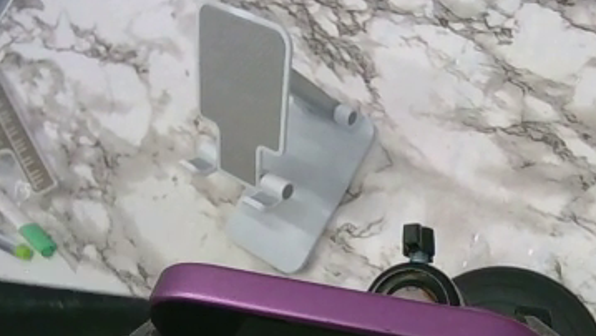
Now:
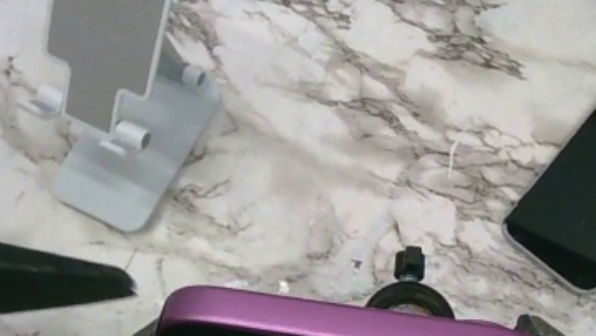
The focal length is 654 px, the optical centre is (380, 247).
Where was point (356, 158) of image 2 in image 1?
[514, 191]
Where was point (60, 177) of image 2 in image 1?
[232, 220]
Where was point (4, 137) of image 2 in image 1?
[192, 182]
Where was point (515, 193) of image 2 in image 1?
out of view
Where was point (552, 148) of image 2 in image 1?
out of view
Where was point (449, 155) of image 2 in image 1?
out of view
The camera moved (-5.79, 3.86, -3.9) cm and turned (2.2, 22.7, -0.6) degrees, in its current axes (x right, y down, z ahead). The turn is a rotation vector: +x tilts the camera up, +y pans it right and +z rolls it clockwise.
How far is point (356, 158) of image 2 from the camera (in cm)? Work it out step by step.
Match in image 1: (514, 191)
Lens distortion: small
With the camera's turn undone = (514, 191) rotated by (-2.2, -22.7, 0.6) degrees = (252, 217)
Disparity in x = 252 − 356 = -104 px
Pixels from centre = 252 − 380 = -128 px
Depth = (focal length × move right − pixels from centre × move ahead) / disparity = (654 × (-5.79) − (-128) × (-3.9)) / (-104) = (-3786.66 − 499.2) / (-104) = -4285.86 / (-104) = 41.2 cm
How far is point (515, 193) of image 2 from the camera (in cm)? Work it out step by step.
Match in image 1: out of view, so can't triangulate
Depth ≈ 41.4 cm
